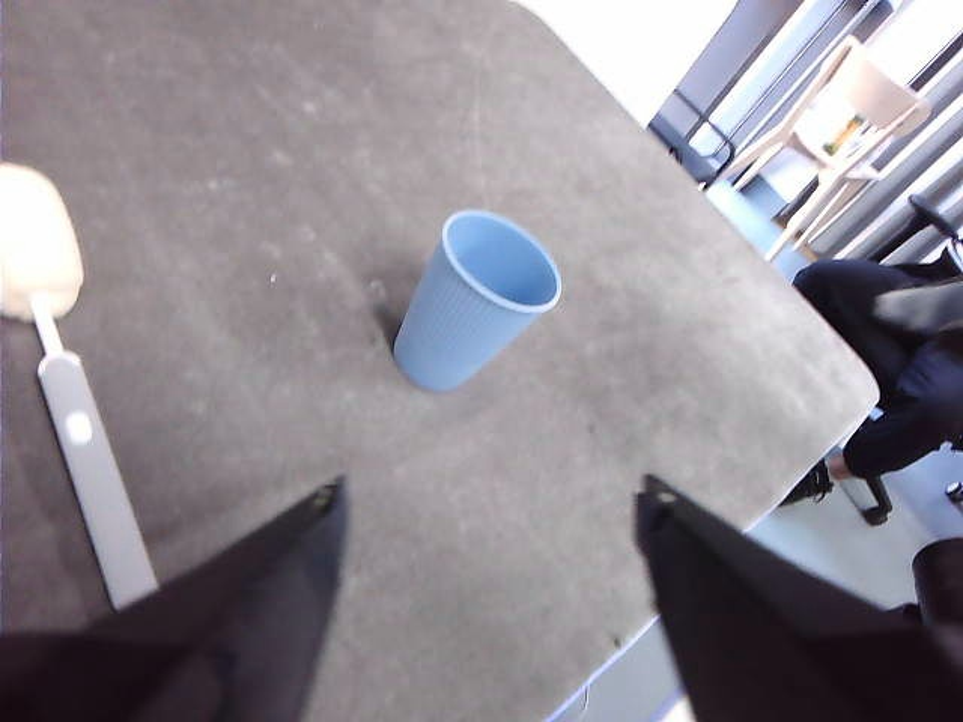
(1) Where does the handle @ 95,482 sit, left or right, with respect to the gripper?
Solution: Left
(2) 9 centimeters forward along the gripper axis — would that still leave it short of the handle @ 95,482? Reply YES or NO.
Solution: YES
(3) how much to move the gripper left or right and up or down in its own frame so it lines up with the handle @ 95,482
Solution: Left: 18.5 centimeters; down: 9.3 centimeters
